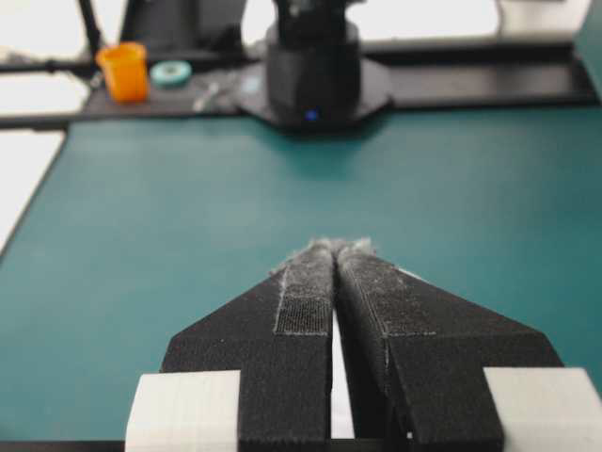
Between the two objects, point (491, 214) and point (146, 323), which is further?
point (491, 214)

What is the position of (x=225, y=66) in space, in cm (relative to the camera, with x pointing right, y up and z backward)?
(-8.8, 20.5, -74.3)

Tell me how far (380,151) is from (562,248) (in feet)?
0.695

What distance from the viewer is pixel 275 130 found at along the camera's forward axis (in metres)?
0.679

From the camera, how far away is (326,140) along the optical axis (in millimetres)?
666

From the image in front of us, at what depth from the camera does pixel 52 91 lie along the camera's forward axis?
2.402 ft

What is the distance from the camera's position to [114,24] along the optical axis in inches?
35.10

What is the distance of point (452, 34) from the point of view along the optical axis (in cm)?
74.8

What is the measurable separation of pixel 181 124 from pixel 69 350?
0.322m

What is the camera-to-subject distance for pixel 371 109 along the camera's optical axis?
0.650 meters

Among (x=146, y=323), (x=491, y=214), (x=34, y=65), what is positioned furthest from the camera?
(x=34, y=65)

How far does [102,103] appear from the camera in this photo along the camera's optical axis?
70.7 centimetres

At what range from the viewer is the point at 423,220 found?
0.562 metres

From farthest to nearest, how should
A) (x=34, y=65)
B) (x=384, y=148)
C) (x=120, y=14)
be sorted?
(x=120, y=14), (x=34, y=65), (x=384, y=148)

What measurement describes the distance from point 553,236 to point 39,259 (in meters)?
0.452

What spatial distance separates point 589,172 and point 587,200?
4.7 cm

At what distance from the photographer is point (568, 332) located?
0.457 m

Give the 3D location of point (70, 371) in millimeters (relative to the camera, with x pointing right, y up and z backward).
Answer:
(-165, -99, -444)

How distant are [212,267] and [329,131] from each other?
23.1 centimetres

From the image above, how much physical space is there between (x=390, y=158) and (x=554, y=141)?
18.0 cm

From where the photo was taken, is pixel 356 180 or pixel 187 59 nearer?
pixel 356 180

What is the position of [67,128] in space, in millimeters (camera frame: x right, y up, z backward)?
(-259, 120, -689)

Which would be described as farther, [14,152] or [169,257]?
[14,152]
